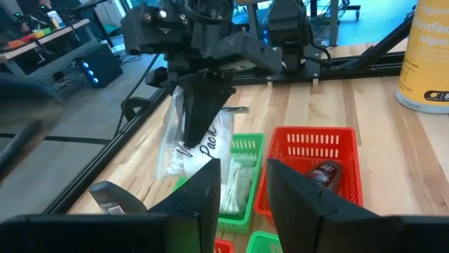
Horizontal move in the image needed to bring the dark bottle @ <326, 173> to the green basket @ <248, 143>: left.
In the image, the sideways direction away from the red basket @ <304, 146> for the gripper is left.
